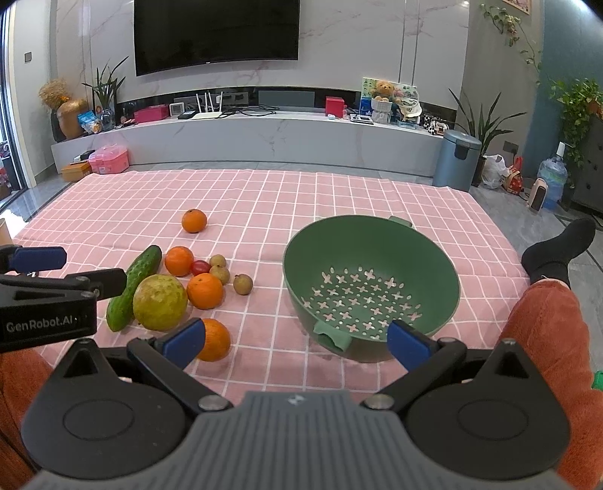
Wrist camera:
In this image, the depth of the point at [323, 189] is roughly 59.6 cm.
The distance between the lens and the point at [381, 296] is 36.0 cm.
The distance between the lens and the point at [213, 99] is 173.3 cm.
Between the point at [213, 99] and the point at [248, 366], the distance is 198.4 cm.
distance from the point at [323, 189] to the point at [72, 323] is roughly 54.9 cm
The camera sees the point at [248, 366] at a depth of 27.6 cm.
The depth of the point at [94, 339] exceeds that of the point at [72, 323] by 17.5 cm.
